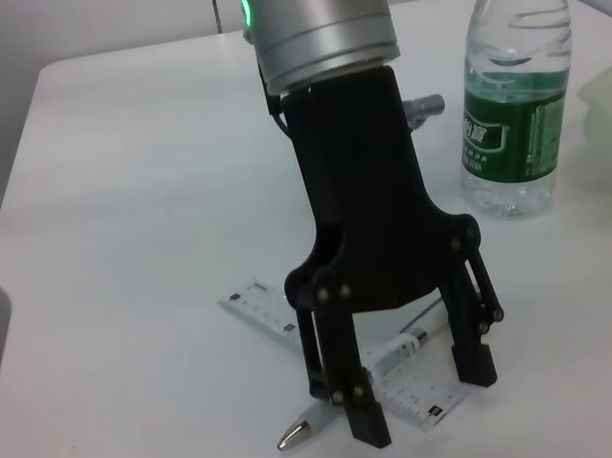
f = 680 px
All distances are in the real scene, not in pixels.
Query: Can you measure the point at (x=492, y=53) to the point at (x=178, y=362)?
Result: 9.6 inches.
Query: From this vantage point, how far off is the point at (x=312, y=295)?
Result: 9.9 inches.
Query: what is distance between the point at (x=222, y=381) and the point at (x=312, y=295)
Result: 4.8 inches.
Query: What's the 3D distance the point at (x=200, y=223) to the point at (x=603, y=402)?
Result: 11.1 inches.
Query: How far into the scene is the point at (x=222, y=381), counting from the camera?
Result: 13.8 inches.
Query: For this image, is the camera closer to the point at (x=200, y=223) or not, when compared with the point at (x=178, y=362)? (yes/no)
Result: No.
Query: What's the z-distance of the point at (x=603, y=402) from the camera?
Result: 12.4 inches.
